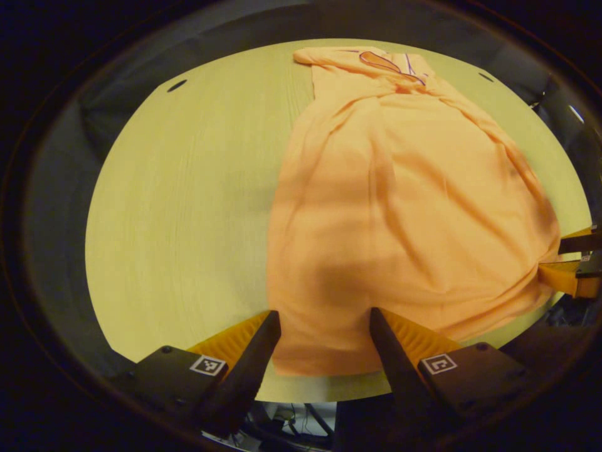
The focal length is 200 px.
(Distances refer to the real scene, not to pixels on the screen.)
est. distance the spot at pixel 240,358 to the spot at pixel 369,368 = 4.8 inches
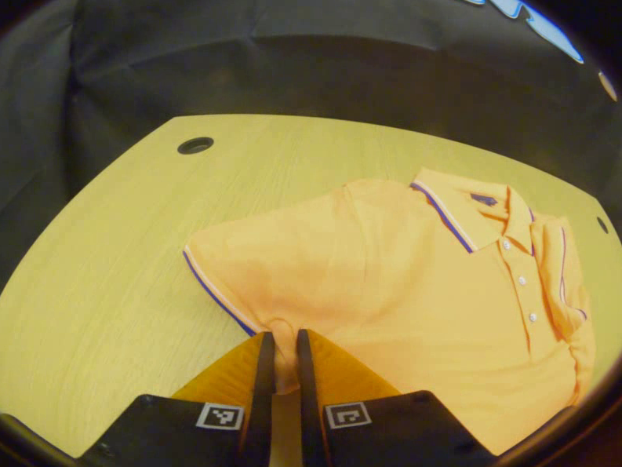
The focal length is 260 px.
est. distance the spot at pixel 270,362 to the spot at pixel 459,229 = 8.3 inches
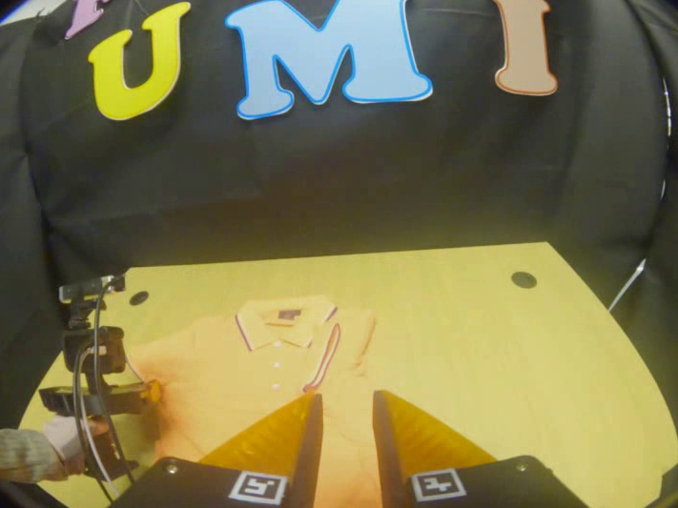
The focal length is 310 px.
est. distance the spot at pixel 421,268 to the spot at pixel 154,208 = 24.3 inches
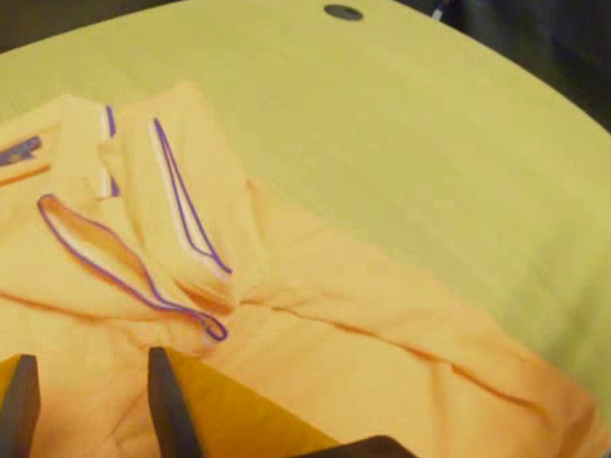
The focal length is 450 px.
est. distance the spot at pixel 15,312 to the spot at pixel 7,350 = 1.0 inches
